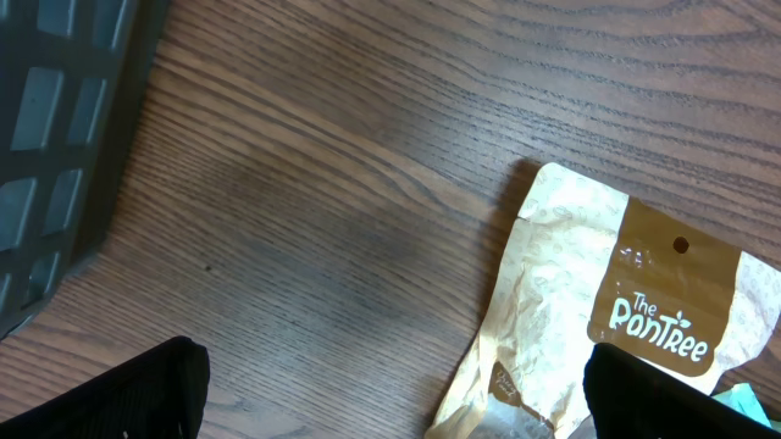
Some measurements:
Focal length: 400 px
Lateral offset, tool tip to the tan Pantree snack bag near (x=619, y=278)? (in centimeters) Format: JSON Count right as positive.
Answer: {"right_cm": 10.0}
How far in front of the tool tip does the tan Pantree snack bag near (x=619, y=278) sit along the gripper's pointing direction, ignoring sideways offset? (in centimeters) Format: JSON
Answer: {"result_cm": 7.4}
